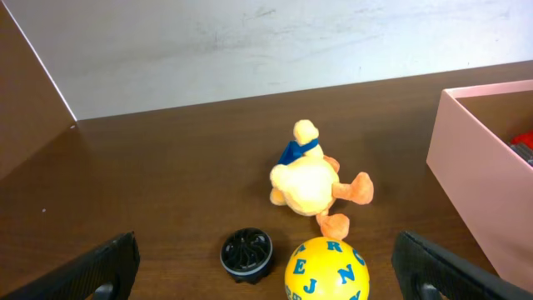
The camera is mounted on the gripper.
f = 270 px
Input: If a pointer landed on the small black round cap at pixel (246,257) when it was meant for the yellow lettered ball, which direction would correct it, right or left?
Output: right
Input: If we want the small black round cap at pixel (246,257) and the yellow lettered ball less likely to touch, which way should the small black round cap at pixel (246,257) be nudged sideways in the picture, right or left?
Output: left
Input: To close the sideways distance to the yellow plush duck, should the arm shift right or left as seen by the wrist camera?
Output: right
